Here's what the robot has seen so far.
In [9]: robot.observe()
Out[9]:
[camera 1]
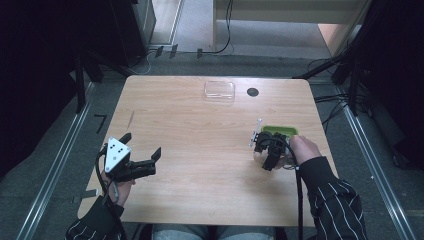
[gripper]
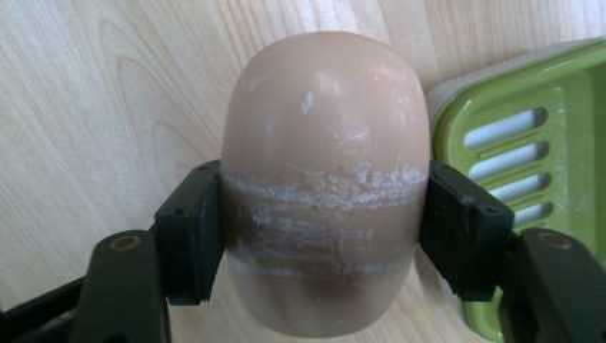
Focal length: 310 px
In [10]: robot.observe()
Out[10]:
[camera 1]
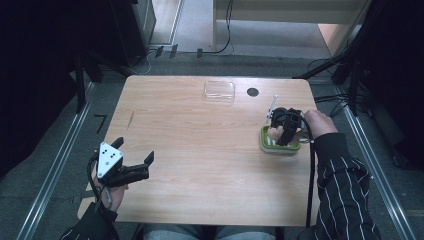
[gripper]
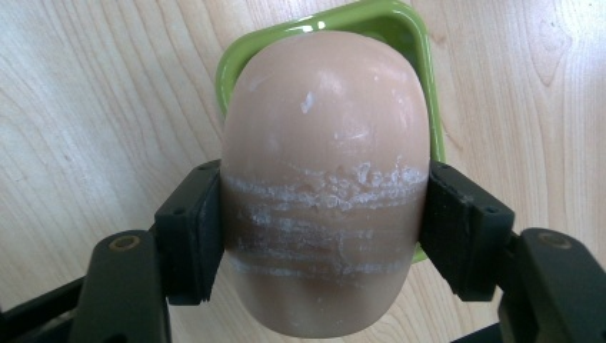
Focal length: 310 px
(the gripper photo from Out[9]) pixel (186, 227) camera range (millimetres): 67
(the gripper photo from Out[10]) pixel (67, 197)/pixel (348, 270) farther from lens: pixel (67, 197)
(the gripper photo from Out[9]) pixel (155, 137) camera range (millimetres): 141
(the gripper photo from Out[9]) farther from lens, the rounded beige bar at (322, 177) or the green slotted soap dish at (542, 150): green slotted soap dish
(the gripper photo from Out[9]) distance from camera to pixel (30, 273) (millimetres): 153
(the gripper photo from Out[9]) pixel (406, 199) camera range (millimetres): 80
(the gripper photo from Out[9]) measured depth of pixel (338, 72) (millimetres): 71
